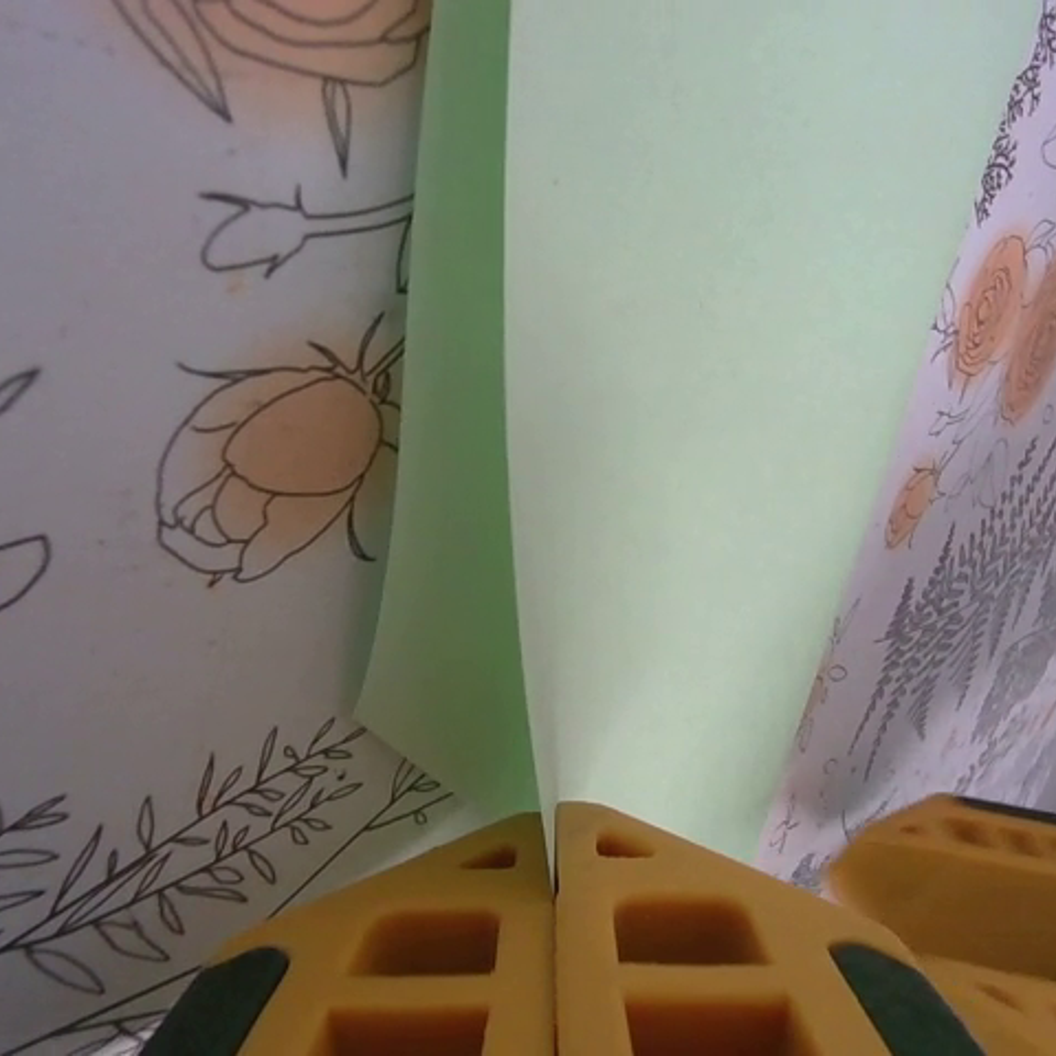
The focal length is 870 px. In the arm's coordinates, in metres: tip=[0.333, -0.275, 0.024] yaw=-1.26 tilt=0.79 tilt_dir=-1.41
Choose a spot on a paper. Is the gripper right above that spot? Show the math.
Paper: at (443, 694)
Going straight down, the gripper lands at: (483, 791)
Gap right in the image ≈ -0.004 m
Gap up in the image ≈ 0.017 m
Image right, in the arm's axes = (cos(yaw), sin(yaw)) = (cos(-1.26), sin(-1.26)) = (0.306, -0.952)
Image up, in the arm's axes = (-sin(yaw), cos(yaw)) = (0.952, 0.306)
Move = gap right * image right + gap up * image up = -0.004 * (0.306, -0.952) + 0.017 * (0.952, 0.306) = (0.015, 0.009) m
Goal = tip + move = (0.333, -0.275) + (0.015, 0.009) = (0.348, -0.266) m
Distance to move = sqrt(0.015^2 + 0.009^2) = 0.017 m
Lined up (within 0.02 m)? 0.017 < 0.02, so yes
